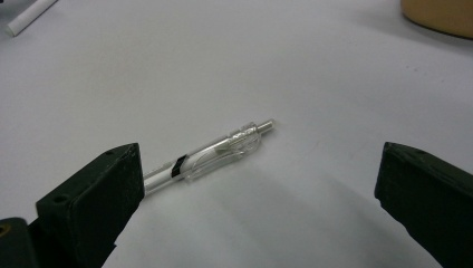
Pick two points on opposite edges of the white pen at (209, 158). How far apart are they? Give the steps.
Real size ~ 1.5 cm
Opposite edges: (203, 146), (214, 167)
Size in pixels = sqrt((214 - 203)**2 + (167 - 146)**2) = 24 px
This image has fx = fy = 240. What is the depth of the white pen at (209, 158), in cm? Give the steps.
Depth = focal length * real size / size in pixels = 240 * 1.5 / 24 = 15.0 cm
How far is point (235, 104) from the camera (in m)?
0.165
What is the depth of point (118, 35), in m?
0.248
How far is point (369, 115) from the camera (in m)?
0.140
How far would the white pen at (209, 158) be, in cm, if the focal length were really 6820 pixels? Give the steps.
Depth = focal length * real size / size in pixels = 6820 * 1.5 / 24 = 426.2 cm
